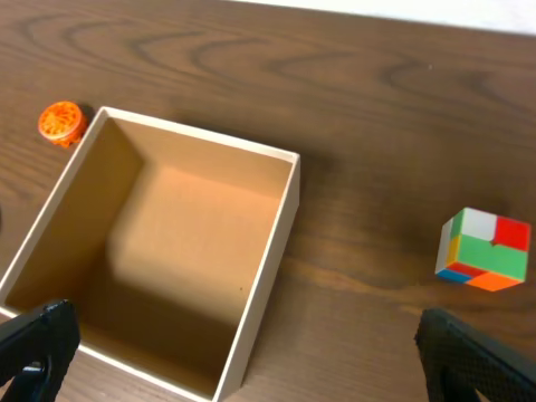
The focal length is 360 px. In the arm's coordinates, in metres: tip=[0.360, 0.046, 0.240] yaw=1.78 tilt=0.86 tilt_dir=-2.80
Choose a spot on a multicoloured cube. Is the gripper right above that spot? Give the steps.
Multicoloured cube: at (482, 248)
Going straight down, the gripper lands at: (287, 354)
Offset right in the image: about 0.157 m
Offset up in the image: about 0.075 m
Image right, in the arm's axes = (cos(yaw), sin(yaw)) = (cos(1.78), sin(1.78)) = (-0.208, 0.978)
Image up, in the arm's axes = (-sin(yaw), cos(yaw)) = (-0.978, -0.208)
Move = offset right * image right + offset up * image up = 0.157 * (-0.208, 0.978) + 0.075 * (-0.978, -0.208) = (-0.106, 0.138) m
Target = tip + move = (0.360, 0.046) + (-0.106, 0.138) = (0.254, 0.184) m
Length of the move = sqrt((-0.106)^2 + 0.138^2) = 0.174 m
Lined up (within 0.02 m)? 0.174 >= 0.02, so no
